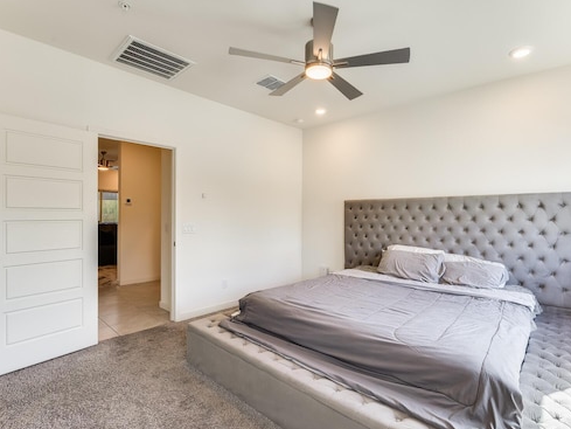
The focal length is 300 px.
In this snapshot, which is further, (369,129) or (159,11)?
(369,129)

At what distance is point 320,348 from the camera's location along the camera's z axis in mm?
2014

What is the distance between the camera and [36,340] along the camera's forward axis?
296 cm

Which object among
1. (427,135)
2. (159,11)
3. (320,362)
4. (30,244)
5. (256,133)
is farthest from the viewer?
(256,133)

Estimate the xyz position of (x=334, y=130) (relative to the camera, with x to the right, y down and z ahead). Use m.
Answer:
(0.83, -1.37, 4.91)

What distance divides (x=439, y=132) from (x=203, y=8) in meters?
2.94

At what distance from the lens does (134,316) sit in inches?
168

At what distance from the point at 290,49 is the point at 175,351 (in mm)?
3133

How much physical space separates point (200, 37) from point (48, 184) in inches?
75.8

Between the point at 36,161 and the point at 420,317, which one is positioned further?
the point at 36,161

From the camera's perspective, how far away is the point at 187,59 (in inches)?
124

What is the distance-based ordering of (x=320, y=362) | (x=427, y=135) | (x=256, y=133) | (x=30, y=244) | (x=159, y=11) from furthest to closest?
1. (x=256, y=133)
2. (x=427, y=135)
3. (x=30, y=244)
4. (x=159, y=11)
5. (x=320, y=362)

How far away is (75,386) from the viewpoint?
256 centimetres

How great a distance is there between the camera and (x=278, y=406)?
6.24ft

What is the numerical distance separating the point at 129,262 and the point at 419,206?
5590 millimetres

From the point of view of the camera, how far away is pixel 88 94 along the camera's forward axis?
3313 mm

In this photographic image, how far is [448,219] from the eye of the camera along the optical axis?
11.5 feet

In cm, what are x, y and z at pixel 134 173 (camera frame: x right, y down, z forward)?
(-302, -82, 652)

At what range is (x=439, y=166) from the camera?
371 cm

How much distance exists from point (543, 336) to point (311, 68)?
8.97 feet

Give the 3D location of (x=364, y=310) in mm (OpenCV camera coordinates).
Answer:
(622, 739, 2267)

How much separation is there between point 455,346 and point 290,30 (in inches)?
104

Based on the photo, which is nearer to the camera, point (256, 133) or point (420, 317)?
point (420, 317)
